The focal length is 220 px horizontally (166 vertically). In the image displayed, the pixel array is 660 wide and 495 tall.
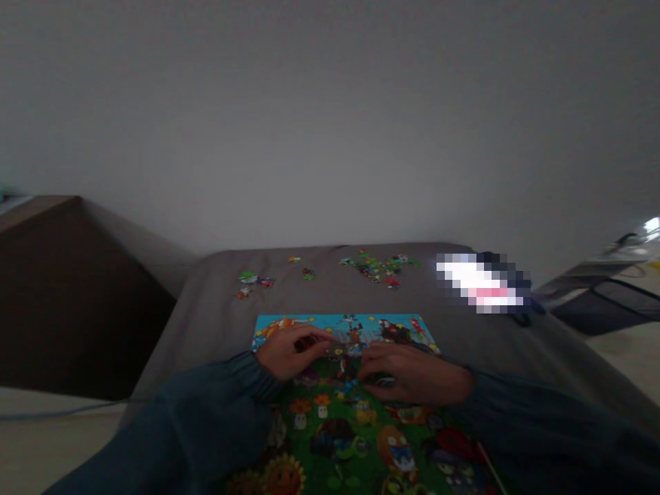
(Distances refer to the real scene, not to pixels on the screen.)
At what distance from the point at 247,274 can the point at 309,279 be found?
14.2 centimetres

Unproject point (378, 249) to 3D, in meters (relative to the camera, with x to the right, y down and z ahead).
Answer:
(0.121, 0.007, 0.597)

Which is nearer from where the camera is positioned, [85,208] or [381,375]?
[381,375]

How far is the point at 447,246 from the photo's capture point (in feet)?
2.08

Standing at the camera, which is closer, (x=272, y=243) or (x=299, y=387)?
(x=299, y=387)

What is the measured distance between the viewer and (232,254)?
1.782 ft

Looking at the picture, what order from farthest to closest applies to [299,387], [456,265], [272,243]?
[272,243] → [456,265] → [299,387]

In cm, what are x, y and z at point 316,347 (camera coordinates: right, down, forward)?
(-2.0, 18.3, 30.2)

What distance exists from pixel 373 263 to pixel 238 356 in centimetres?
37.9

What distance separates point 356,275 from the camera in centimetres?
50.9

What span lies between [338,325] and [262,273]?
0.22 m

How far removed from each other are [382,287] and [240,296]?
0.30 meters

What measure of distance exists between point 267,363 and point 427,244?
1.757 feet

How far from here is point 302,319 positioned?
40.3cm

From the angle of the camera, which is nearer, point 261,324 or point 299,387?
point 299,387

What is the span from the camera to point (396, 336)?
0.40 meters

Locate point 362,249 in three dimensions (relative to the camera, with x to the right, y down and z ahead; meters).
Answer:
(0.079, 0.008, 0.587)

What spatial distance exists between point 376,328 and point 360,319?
1.28 inches

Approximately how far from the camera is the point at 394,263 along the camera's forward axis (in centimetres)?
55.6

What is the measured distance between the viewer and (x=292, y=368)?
10.68 inches

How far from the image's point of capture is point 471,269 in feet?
1.69

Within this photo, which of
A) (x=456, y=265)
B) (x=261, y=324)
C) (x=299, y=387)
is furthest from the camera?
(x=456, y=265)

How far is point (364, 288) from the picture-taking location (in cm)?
47.9
